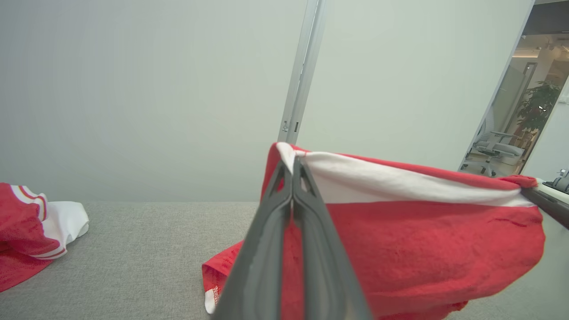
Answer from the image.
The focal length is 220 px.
estimated 3D distance, the spot at pixel (517, 200) to the spot at pixel (186, 218) (inches) ... 17.4
more distant: the spot at pixel (517, 200) or the spot at pixel (301, 30) ... spot at pixel (301, 30)
the spot at pixel (202, 216) depth (from camera) (inches) ... 15.3
lens-to-spot at pixel (185, 102) distance (inches) ... 23.8
lens-to-spot at pixel (186, 218) distance (inches) ... 14.8
